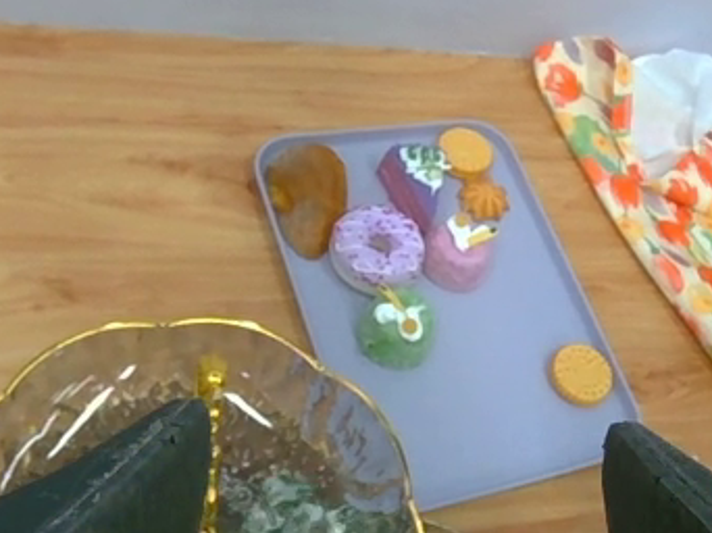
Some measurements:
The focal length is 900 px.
Which of the green pastry or the donut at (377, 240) has the larger y coordinate if y increases downward in the image?
a. the donut
b. the green pastry
Answer: b
Is the left half of the image free of the part of the lilac tray at (494, 436)?
a. yes
b. no
Answer: a
In standard image coordinates, where y grows downward, which of the green pastry or the donut has the larger y value?
a. the green pastry
b. the donut
Answer: a
If you cut the photo in half but wanted to keep the part of the lilac tray at (494, 436), which half would you keep, left or right?
a. left
b. right
Answer: b
